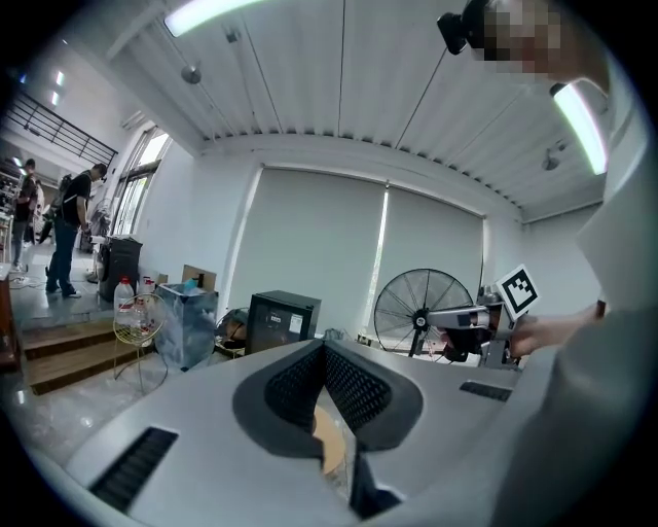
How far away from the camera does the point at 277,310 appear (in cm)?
86.2

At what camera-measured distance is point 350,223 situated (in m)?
1.862

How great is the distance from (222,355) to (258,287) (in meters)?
0.995

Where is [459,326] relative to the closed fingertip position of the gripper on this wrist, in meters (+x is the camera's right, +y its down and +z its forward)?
(0.200, 0.047, 0.082)

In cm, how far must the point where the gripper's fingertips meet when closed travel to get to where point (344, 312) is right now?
179.8

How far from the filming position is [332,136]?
5.377 feet

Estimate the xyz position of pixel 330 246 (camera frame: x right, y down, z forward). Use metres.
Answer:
(0.041, -0.200, 1.846)

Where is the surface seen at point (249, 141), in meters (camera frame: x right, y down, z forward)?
(-1.062, -1.665, 1.667)

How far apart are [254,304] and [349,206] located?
1563 millimetres

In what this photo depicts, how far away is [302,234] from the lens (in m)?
1.855

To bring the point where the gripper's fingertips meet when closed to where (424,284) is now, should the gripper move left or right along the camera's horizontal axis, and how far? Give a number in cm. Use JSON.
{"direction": "right", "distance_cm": 75.1}

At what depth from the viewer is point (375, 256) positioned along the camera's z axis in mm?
1838

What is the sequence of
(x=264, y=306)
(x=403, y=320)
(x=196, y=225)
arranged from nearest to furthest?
(x=264, y=306) < (x=403, y=320) < (x=196, y=225)

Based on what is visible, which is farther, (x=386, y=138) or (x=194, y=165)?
(x=194, y=165)

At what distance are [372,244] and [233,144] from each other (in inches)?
93.34

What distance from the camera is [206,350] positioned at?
138.1cm

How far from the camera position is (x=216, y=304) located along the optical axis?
1.564m

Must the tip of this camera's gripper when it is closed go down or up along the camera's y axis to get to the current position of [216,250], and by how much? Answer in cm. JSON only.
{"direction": "up", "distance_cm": 20.7}

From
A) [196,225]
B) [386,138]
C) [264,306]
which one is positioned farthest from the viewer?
[196,225]

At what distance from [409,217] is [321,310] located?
1637 millimetres

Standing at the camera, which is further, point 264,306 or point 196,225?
point 196,225

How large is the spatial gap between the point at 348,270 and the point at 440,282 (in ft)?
3.343

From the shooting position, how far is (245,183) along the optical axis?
67.71 inches

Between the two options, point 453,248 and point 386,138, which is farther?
point 453,248

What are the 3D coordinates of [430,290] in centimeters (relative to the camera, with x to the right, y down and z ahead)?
(80.4, 21.5, 107.3)

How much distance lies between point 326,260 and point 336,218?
1.764ft

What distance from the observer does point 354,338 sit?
167.0 cm
